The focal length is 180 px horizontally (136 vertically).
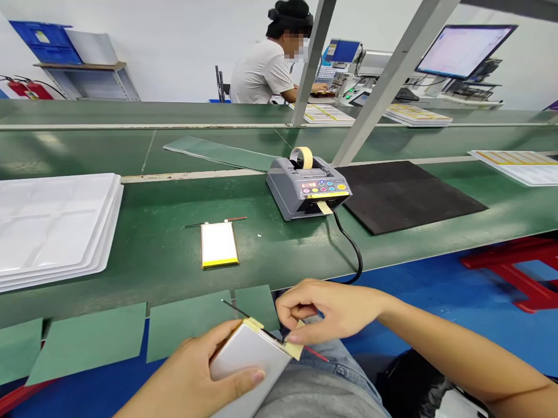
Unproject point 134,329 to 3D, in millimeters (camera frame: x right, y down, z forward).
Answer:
(-211, 234, 249)

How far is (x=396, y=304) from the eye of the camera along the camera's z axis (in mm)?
222

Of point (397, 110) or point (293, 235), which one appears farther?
point (397, 110)

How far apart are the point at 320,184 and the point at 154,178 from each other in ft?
1.488

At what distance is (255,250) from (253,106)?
1.485 m

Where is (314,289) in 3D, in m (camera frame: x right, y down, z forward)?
(0.039, 0.122, 0.212)

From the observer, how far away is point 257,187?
52.2 centimetres

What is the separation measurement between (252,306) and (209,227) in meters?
0.203

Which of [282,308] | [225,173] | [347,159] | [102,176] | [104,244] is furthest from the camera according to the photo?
[347,159]

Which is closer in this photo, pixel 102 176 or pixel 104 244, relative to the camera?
pixel 104 244

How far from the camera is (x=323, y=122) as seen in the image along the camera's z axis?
0.991 meters

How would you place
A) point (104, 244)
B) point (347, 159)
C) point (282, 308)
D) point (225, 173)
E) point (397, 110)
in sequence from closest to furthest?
point (282, 308)
point (104, 244)
point (225, 173)
point (347, 159)
point (397, 110)

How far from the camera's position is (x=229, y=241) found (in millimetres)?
359

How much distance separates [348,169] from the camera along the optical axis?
2.186 ft

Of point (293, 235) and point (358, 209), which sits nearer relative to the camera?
point (293, 235)

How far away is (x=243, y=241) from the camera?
1.247ft

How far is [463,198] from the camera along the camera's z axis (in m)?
0.638

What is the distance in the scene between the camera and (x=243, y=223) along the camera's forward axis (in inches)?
16.39

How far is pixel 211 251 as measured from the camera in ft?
1.093

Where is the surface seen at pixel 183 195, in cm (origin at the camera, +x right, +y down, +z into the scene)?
(-24.8, -4.5, 45.0)

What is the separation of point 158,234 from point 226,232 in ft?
0.470

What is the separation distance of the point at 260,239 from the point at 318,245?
0.130 m

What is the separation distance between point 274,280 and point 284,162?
1.032 ft
